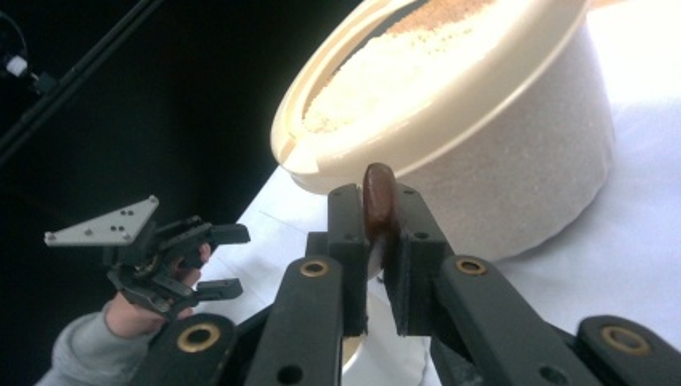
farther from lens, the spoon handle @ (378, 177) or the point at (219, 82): The point at (219, 82)
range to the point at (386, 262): 3.6 inches
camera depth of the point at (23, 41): 33.7 inches
